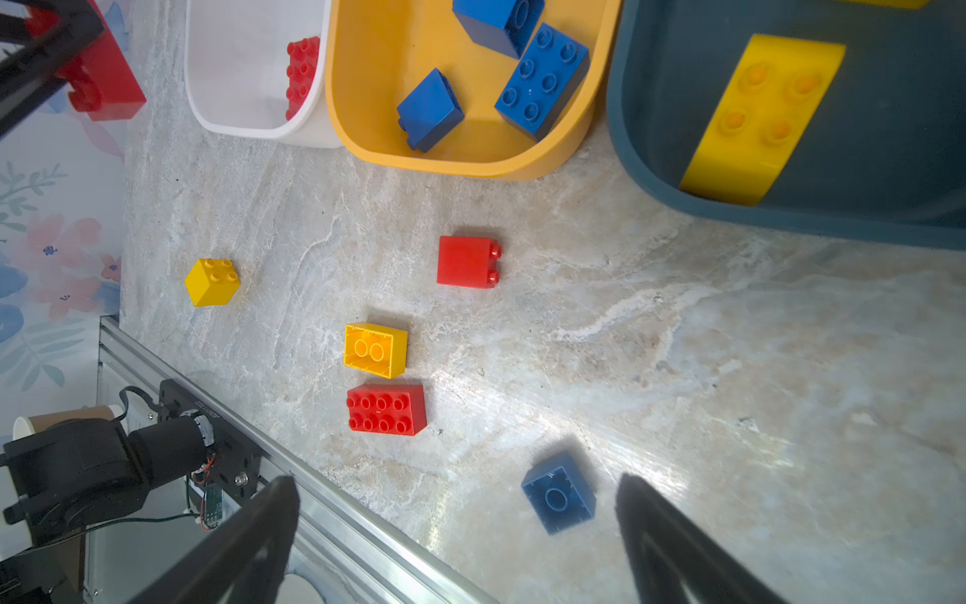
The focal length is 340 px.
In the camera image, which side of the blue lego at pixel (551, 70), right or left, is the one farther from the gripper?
right
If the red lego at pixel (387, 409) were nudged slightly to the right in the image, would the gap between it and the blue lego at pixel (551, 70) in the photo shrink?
yes
